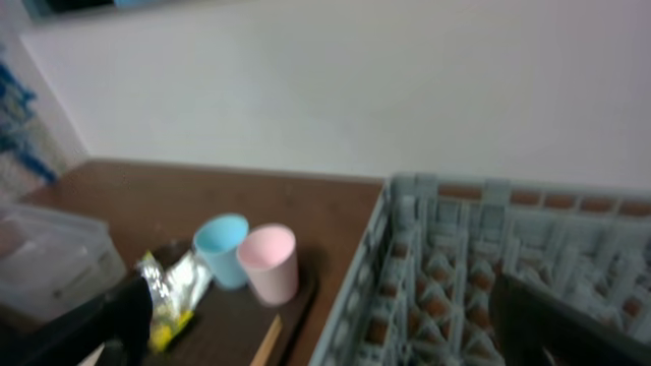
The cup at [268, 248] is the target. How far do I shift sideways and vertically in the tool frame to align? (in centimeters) left: 7.6, then down: 20.0
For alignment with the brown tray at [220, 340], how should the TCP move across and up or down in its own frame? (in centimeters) left: 12.9, then down: 28.0
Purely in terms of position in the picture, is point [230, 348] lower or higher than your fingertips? lower
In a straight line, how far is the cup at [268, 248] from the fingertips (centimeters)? 36.9
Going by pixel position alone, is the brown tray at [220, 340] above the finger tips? no
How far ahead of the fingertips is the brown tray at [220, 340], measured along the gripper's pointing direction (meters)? 0.218
